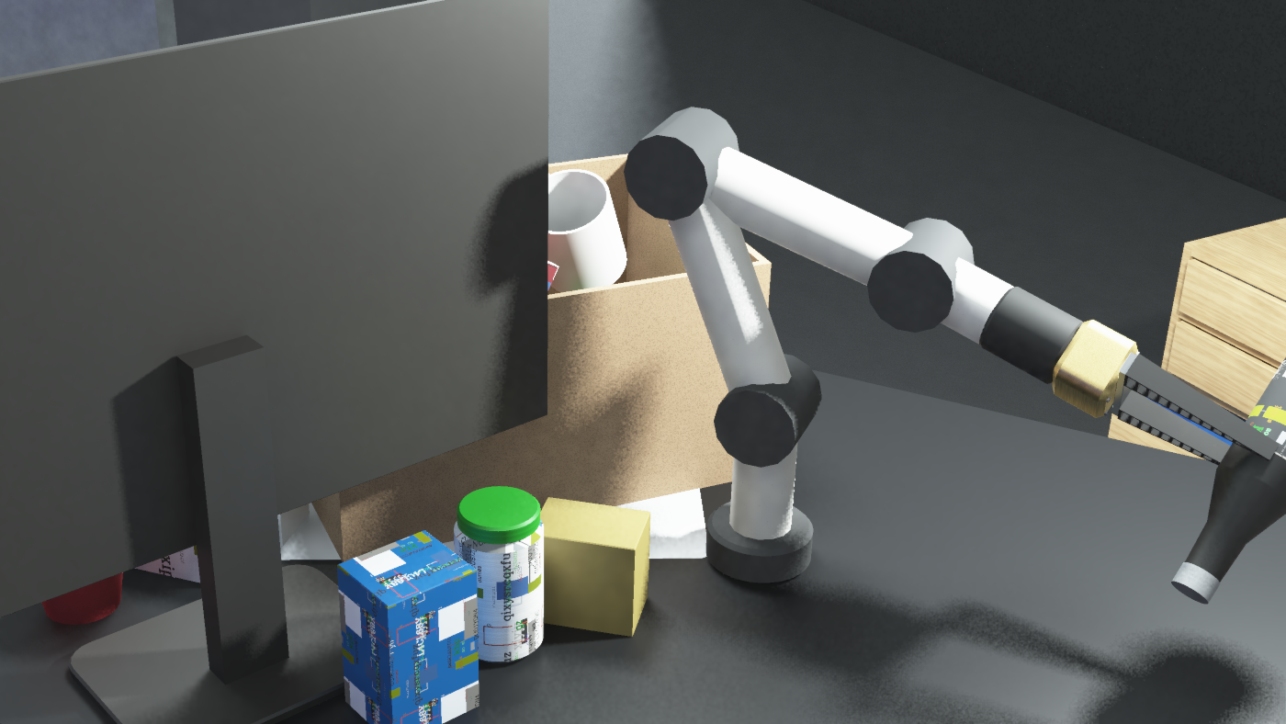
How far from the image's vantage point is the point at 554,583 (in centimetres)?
137.3

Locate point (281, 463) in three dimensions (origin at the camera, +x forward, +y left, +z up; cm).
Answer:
(128.6, 27.3, -7.7)

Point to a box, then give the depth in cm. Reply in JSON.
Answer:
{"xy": [594, 565], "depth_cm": 135.7}

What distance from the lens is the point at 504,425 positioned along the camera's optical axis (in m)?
1.426

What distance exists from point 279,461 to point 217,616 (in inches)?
4.86

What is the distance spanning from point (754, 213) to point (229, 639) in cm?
51.8

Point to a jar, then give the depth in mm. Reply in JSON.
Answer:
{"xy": [504, 569], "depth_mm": 1298}

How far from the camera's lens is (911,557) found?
4.911 ft

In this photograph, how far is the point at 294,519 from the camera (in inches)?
58.95

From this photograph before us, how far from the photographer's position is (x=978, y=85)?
16.358ft

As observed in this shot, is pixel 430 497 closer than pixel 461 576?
No

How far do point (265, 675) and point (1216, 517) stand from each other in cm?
72.6

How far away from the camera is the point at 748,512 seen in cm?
144.2

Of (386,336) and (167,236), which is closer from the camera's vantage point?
(167,236)

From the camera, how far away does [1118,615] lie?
1428mm

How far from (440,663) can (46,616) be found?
14.18 inches

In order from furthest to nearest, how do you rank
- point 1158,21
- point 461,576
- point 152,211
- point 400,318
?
1. point 1158,21
2. point 400,318
3. point 461,576
4. point 152,211

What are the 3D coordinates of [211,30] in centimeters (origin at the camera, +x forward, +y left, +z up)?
(272.8, 69.0, 53.0)

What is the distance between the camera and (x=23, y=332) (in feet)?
3.635
